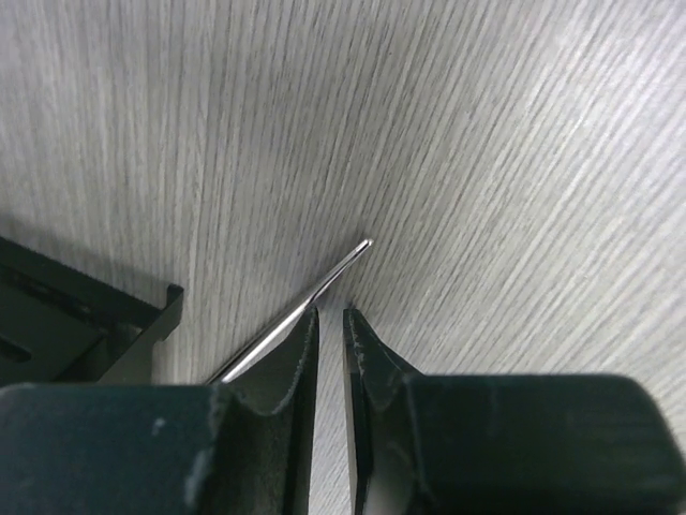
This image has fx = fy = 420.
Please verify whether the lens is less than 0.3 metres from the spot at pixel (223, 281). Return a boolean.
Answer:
True
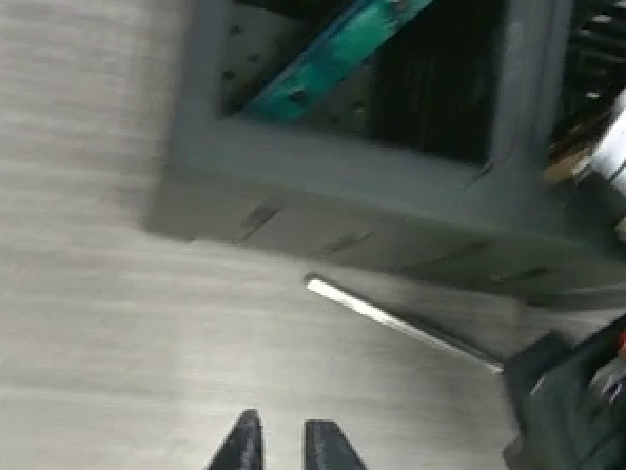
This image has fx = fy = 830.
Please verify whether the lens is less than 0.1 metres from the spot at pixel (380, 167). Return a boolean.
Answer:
False
